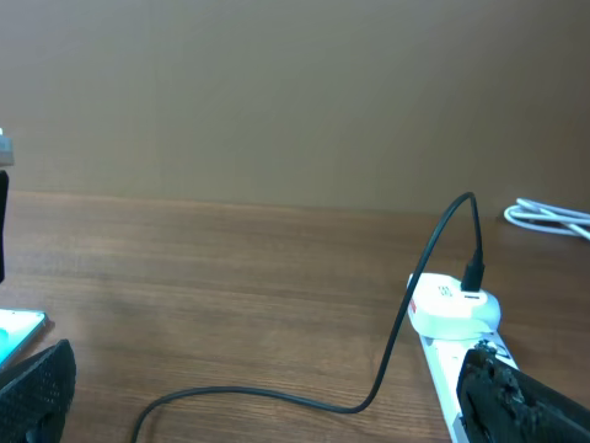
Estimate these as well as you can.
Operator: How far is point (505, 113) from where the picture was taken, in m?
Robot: 0.579 metres.
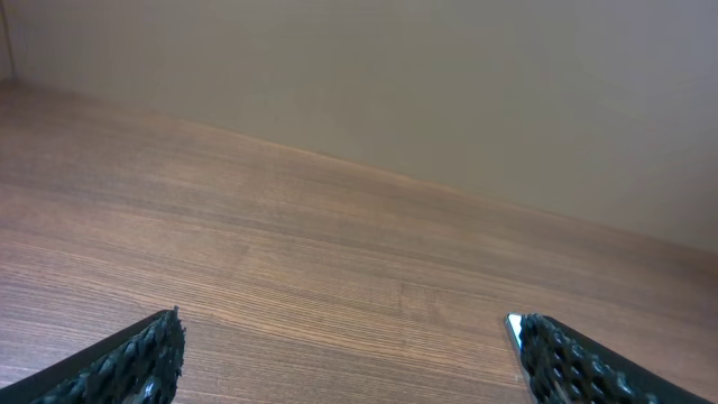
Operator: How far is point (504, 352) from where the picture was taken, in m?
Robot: 0.342 metres.
